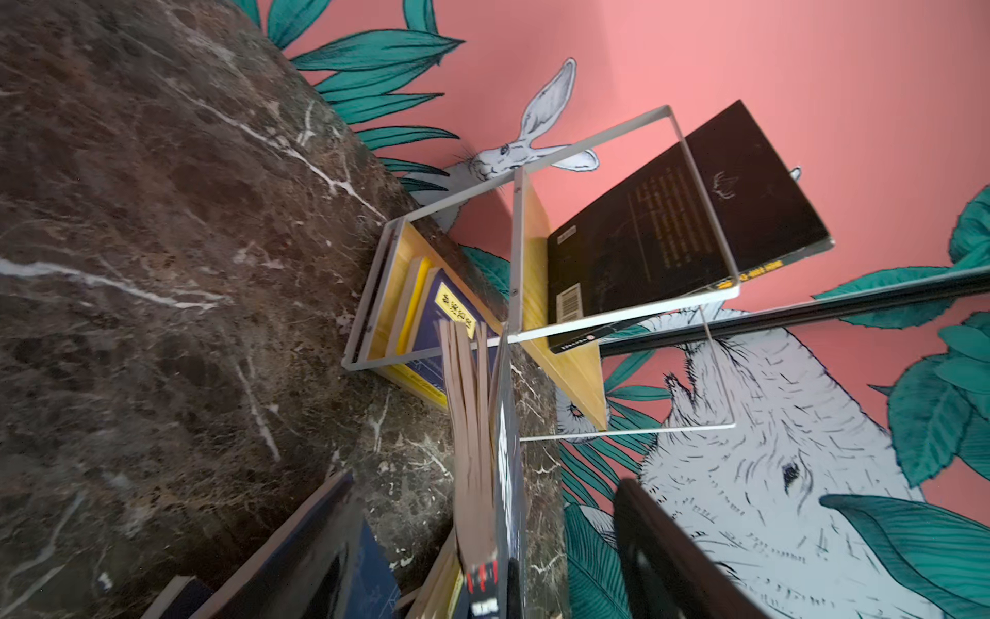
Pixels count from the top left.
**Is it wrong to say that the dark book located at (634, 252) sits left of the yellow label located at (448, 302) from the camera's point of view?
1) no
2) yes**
2

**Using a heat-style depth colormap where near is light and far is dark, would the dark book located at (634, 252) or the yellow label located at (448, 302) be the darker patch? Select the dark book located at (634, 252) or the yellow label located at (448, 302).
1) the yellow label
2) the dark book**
1

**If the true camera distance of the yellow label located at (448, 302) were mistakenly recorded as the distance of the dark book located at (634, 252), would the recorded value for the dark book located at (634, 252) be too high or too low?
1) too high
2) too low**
1

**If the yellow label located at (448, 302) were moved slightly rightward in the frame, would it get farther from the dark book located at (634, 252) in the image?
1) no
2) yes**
1

